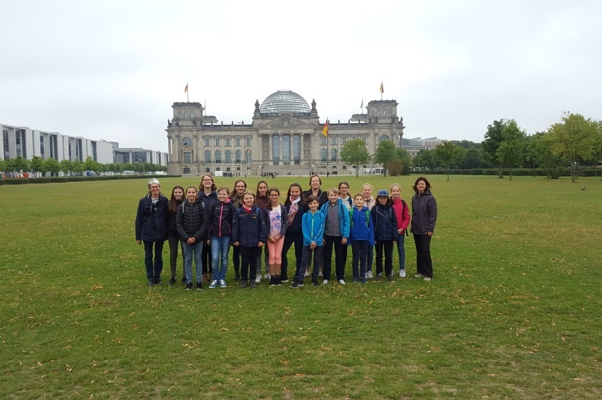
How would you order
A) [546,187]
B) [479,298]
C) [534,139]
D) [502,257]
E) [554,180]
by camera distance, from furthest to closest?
[534,139] > [554,180] > [546,187] > [502,257] > [479,298]

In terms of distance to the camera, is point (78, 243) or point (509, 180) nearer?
point (78, 243)

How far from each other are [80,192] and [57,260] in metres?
35.3

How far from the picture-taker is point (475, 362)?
6.20 m

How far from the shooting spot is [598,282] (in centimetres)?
991

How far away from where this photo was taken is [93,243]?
1562cm

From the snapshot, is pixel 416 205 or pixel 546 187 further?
pixel 546 187

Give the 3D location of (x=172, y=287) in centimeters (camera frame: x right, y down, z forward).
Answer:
(-297, 203, 1017)

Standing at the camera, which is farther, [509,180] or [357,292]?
[509,180]

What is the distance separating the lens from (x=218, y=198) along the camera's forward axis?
1003 centimetres

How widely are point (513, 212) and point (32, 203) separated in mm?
30971

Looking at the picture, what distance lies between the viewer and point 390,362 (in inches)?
245

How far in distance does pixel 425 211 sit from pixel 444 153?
2473 inches

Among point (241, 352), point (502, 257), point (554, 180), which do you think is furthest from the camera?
point (554, 180)

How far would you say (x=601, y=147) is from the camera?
55188 millimetres

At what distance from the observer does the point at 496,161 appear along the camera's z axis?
72.8 metres

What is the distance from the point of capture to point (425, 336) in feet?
23.5

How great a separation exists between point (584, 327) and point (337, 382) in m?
4.60

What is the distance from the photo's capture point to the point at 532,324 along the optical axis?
24.8 ft

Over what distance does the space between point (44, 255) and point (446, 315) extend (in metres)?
12.0

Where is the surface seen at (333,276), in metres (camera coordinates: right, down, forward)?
(0.83, 1.94, 11.15)

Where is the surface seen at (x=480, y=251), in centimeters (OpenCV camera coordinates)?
(557, 159, 1370)

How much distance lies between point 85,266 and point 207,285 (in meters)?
4.22
